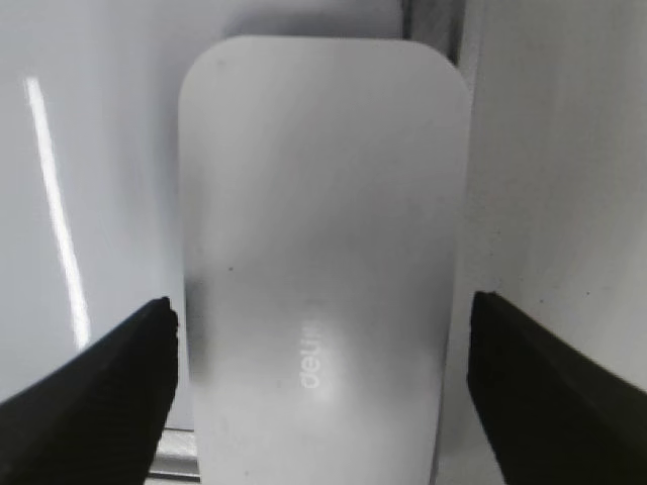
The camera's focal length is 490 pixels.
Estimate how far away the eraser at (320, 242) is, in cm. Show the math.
Real size ≈ 6.0 cm
Opposite edges: (183, 242), (454, 242)
Size in pixels = 454 - 183 = 271 px
Distance = focal length × real size / size in pixels = 490 × 6.0 / 271 = 10.8 cm
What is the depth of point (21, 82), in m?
0.14
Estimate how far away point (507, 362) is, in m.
0.10
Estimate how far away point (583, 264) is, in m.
0.15
